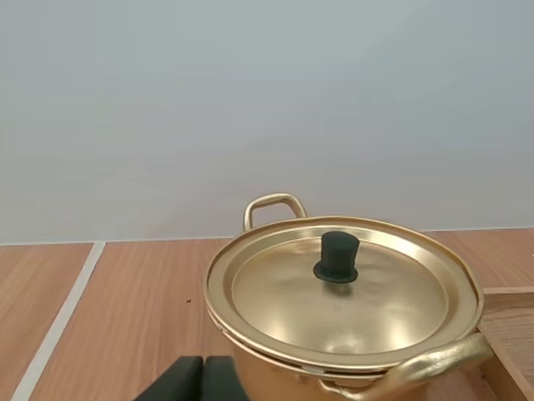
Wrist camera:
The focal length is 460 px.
Prompt: teleop here, will the black knob fit between the pads at 0.05 meters open?
(A) No
(B) Yes
Response: B

Prompt: The black knob at (335, 269) and the gold lid at (413, 299): distance?
(A) 0.104 meters
(B) 0.049 meters
Response: B

Prompt: I'd like the real length of the black knob, please.
(A) 0.031 meters
(B) 0.016 meters
Response: A

